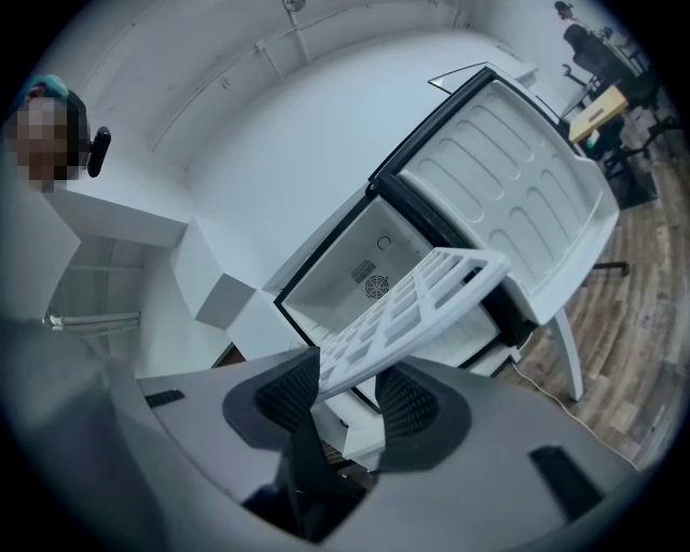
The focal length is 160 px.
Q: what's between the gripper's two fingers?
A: a white grid-like rack
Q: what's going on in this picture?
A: a gripper is holding a white grid-like rack in front of an open white fridge-like box in a white-walled room with a wood-look floor.
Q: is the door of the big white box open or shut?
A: it's wide open.
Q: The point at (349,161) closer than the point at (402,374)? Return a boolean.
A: False
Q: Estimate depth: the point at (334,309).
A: 58.5 cm
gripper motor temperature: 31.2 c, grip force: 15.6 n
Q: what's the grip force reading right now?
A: 15.6 n
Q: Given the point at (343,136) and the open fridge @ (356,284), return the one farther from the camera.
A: The point at (343,136)
